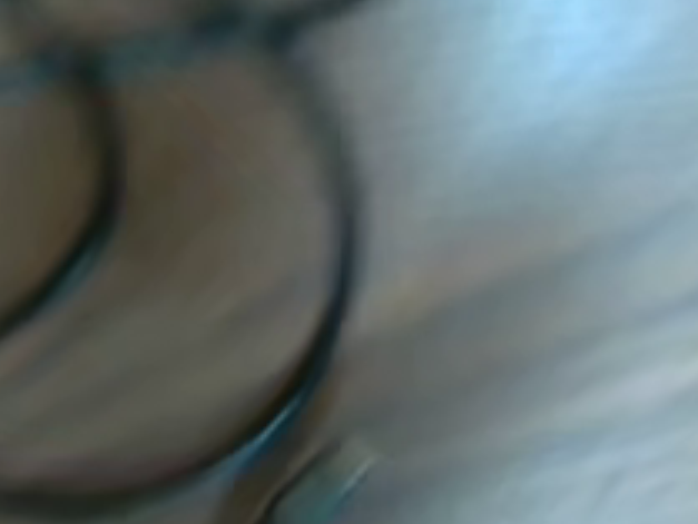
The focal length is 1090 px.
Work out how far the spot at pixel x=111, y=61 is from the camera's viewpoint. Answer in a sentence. The estimated depth of the spot at pixel x=111, y=61 from the camera is 237 mm.
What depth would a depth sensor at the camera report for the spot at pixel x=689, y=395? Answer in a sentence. The range from the camera to the spot at pixel x=689, y=395 is 248 mm.
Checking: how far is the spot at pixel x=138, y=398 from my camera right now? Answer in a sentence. The depth of the spot at pixel x=138, y=398 is 253 mm.
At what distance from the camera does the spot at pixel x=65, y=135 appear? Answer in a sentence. Seen from the camera, the spot at pixel x=65, y=135 lies at a depth of 241 mm.
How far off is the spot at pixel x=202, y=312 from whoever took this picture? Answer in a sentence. The distance from the camera to the spot at pixel x=202, y=312 comes out to 248 mm.
